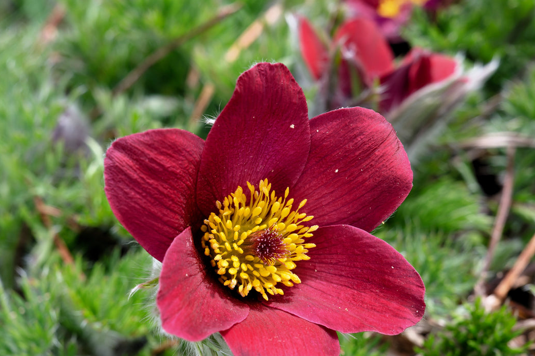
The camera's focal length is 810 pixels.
**Question:** Does the red petal at 355,283 measure less than 3 centimetres from side to side? (Y/N)
**Answer:** Y

**Question:** How long would a straight line from the red petal at 355,283 to the flower center at 256,239 be? Tell me briefly.
**Answer:** Estimated: 2.1 centimetres.

**Question:** Determine the physical width of the brown stick at 498,221. Tell me briefly.
**Answer:** 0.3 centimetres or so.

**Question:** The red pasque flower at 271,226 width? Tell me briefly.
**Answer:** Probably around 5.9 centimetres.

**Question:** The flower center at 256,239 width? Answer in a sentence.
**Answer:** That'd be about 2.3 centimetres.

**Question:** Which one is farther, camera-wise: the brown stick at 498,221 or the red petal at 355,283? Answer in a sentence.
**Answer:** My answer is the brown stick.

